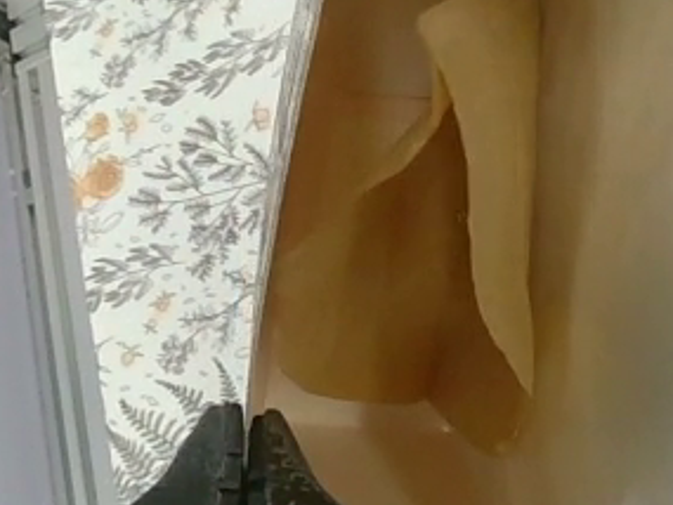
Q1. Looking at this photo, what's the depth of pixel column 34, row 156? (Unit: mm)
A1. It's roughly 661 mm from the lens.

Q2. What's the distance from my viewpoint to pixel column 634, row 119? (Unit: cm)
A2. The depth is 15.0 cm.

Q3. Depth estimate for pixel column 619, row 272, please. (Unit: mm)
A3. Looks like 155 mm.

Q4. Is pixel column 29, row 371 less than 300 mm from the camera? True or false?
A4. False.

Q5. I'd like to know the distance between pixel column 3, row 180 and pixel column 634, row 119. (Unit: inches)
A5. I get 24.1 in.

